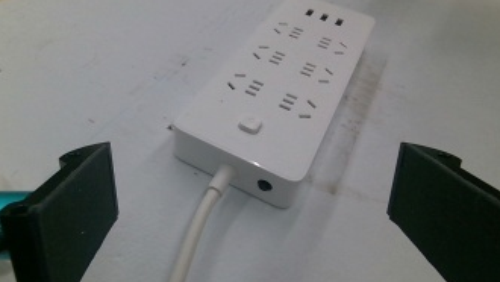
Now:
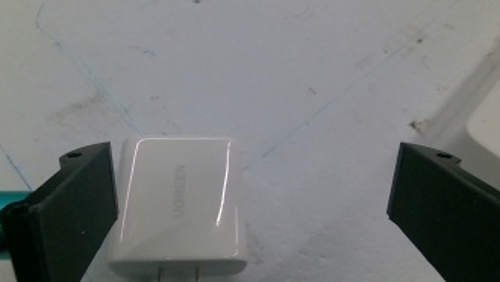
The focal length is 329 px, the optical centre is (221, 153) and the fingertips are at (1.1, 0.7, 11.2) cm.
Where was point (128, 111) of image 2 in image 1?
out of view
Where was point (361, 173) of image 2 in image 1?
[123, 172]
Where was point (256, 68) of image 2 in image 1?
[45, 114]
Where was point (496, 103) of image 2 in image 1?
[198, 100]
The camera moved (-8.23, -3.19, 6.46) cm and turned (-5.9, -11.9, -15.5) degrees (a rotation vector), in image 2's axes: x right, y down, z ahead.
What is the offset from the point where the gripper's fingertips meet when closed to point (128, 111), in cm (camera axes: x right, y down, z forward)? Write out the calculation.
In image 1: out of view, so can't triangulate
Estimated depth ~ 16.4 cm
Right of the camera = (x - centre x) * depth / focal length = (128 - 221) * 16.4 / 329 = -4.6 cm
Down from the camera = (y - centre y) * depth / focal length = (111 - 153) * 16.4 / 329 = -2.1 cm
From the fingertips = (right, down, depth) - fingertips = (-4.6, -2.1, 16.4) - (1.1, 0.7, 11.2) = (-5.7, -2.8, 5.2) cm
Would the fingertips close on that exact spot? no
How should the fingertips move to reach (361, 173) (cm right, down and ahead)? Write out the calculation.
In image 1: (123, 172)
Lens distortion: small
Corrected for the turn = (123, 172) rotated by (5.9, 11.9, 15.5) degrees = (196, 121)
Disparity in x = 196 - 361 = -165 px
Pixels from centre = 196 - 221 = -25 px
Depth = (focal length * move right - pixels from centre * move ahead) / disparity = (329 * (-8.23) - (-25) * 6.46) / (-165) = (-2707.67 - (-161.5)) / (-165) = -2546.17 / (-165) = 15.4 cm
Right of the camera = (x - centre x) * depth / focal length = (361 - 221) * 15.4 / 329 = 6.6 cm
Down from the camera = (y - centre y) * depth / focal length = (173 - 153) * 15.4 / 329 = 0.9 cm
From the fingertips = (right, down, depth) - fingertips = (6.6, 0.9, 15.4) - (1.1, 0.7, 11.2) = (5.5, 0.2, 4.2) cm
Would the fingertips close on that exact spot? no
